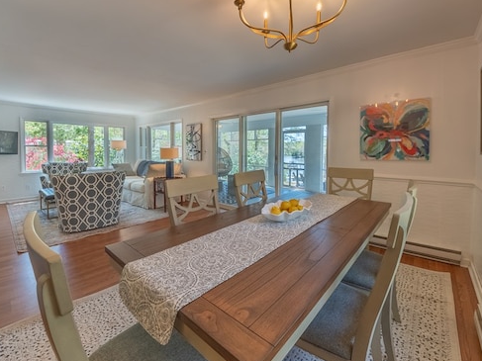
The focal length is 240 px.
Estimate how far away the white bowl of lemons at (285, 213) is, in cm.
160.7
